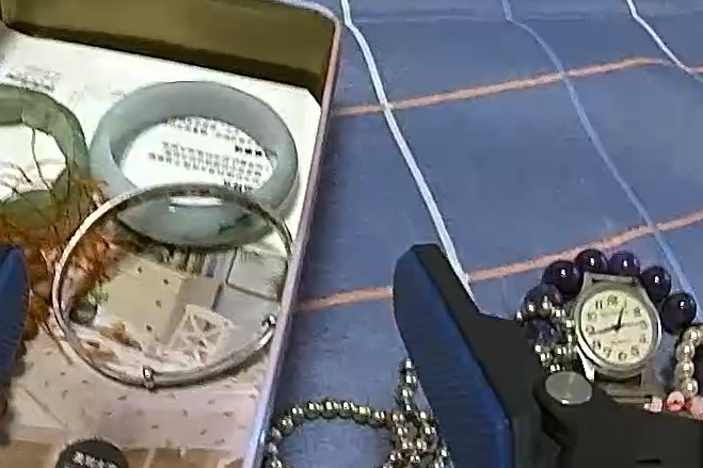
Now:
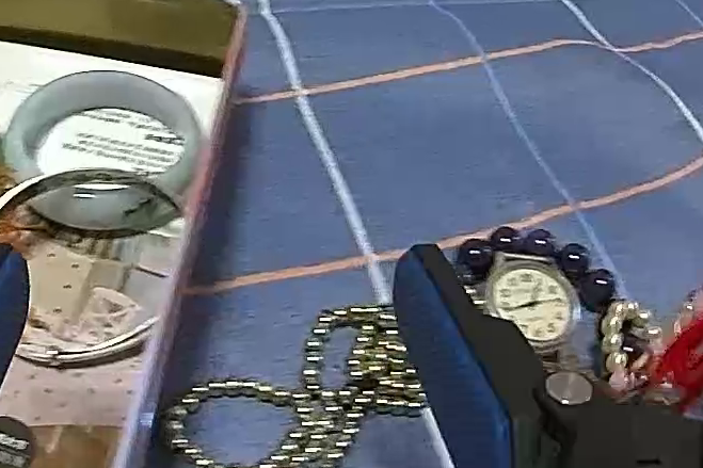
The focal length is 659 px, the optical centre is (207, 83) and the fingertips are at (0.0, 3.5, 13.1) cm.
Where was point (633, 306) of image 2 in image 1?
out of view
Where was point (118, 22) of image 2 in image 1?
[203, 30]
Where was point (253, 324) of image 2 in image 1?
[348, 344]
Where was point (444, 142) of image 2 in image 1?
[529, 160]
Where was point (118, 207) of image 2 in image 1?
[213, 222]
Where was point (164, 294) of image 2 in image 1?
[268, 315]
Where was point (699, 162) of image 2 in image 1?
out of view
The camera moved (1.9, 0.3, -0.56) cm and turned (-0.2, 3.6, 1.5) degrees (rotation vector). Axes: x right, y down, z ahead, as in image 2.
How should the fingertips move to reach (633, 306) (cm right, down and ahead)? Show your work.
Same point in image 1: out of view, so can't triangulate
Depth ≈ 18.5 cm
Right of the camera ≈ 14.8 cm
Down from the camera ≈ 7.8 cm
From the fingertips = (right, down, depth) - fingertips = (14.8, 7.8, 18.5) - (0.0, 3.5, 13.1) = (14.8, 4.3, 5.4) cm
Is that point where the fingertips would close? no
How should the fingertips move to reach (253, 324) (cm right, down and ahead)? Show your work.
Same point in image 1: (348, 344)
Lens distortion: too large to triangulate
Depth ≈ 19.6 cm
Right of the camera ≈ 1.4 cm
Down from the camera ≈ 7.5 cm
From the fingertips = (right, down, depth) - fingertips = (1.4, 7.5, 19.6) - (0.0, 3.5, 13.1) = (1.4, 4.0, 6.5) cm
Is that point where the fingertips would close? no
